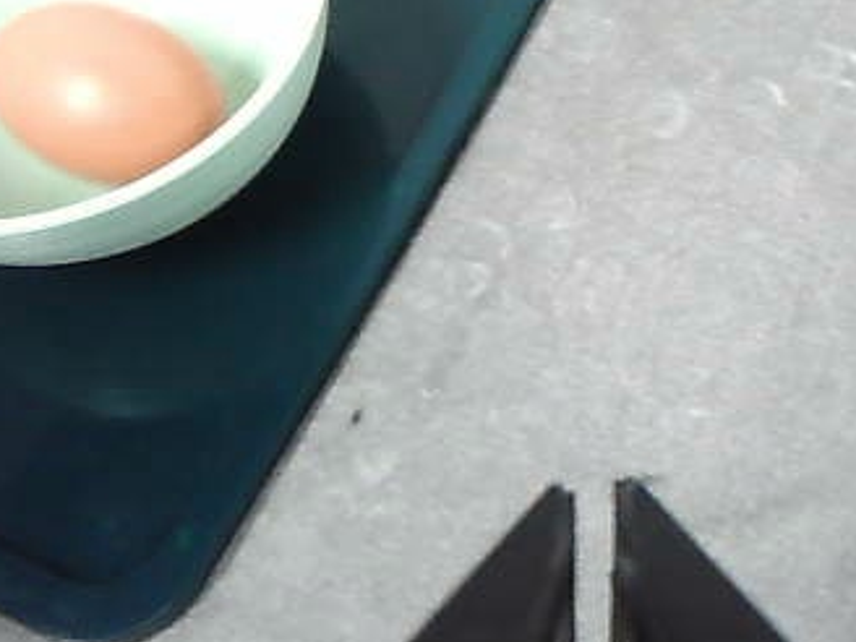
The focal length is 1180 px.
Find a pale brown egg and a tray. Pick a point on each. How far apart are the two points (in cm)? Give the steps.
Pale brown egg: at (95, 87), depth ~ 28.7 cm
Tray: at (56, 439), depth ~ 28.4 cm
Offset across the image ~ 8.5 cm
Depth offset = 28.7 - 28.4 = 0.3 cm
Distance = sqrt(offset across the image**2 + depth offset**2) = sqrt(8.5**2 + 0.3**2) = 8.5 cm
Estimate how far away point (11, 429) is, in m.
0.285
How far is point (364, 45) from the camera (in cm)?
33.5
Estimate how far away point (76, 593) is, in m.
0.264
